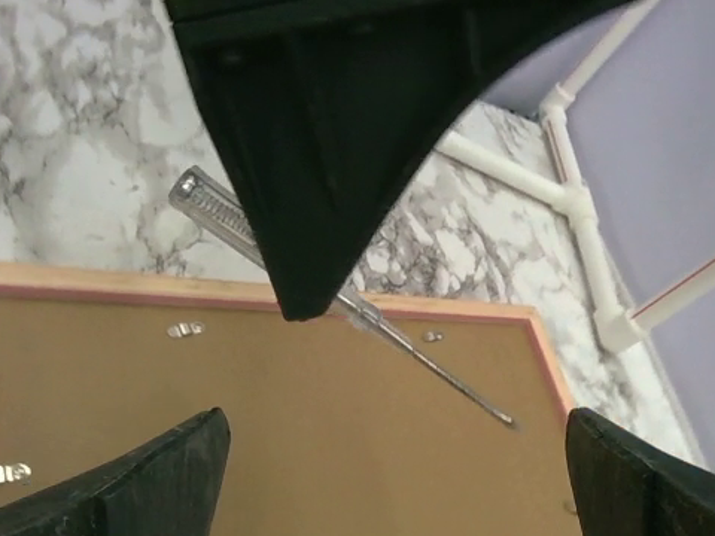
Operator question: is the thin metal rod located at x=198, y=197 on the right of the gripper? no
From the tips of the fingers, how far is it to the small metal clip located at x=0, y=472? approximately 23.1 centimeters
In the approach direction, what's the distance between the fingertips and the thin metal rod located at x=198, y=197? approximately 5.5 centimeters
